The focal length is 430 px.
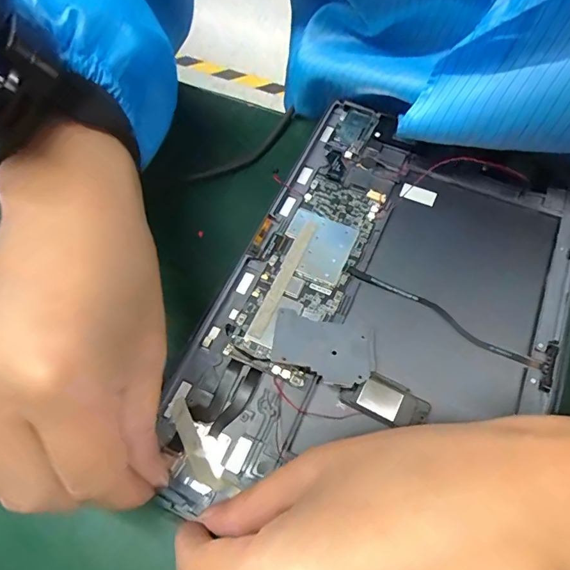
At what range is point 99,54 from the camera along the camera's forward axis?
191mm

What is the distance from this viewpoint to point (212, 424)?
198mm

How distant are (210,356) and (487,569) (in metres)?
0.143

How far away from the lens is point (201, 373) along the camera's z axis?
0.208 metres

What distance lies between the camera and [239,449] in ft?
0.627

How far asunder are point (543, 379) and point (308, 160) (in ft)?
0.582

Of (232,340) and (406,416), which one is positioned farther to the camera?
(232,340)

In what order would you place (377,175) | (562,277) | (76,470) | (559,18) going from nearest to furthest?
(76,470) → (559,18) → (562,277) → (377,175)

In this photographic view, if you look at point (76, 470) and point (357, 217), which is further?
point (357, 217)

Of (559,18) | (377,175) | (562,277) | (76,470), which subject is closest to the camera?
(76,470)

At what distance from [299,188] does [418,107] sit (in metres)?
0.078

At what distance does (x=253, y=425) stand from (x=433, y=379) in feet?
0.310

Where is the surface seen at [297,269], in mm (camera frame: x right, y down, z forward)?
(7, -8, 230)

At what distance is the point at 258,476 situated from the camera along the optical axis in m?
0.187

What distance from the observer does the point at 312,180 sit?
260 millimetres

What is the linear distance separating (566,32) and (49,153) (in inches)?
8.52

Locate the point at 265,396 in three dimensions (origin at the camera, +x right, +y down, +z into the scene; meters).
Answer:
(-0.009, 0.053, 0.202)

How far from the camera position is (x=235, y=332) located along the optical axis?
0.217 meters

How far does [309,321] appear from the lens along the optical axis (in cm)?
21.5

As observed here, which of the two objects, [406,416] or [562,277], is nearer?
[406,416]

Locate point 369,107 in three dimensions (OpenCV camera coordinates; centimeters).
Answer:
(5.6, -11.6, 28.2)

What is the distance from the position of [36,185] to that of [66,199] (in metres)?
0.012

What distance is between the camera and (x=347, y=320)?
0.218 meters
